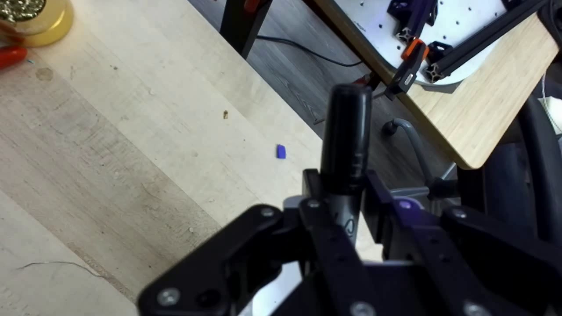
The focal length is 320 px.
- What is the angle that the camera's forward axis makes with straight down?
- Around 20°
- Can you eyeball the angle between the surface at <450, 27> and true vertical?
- Around 90°
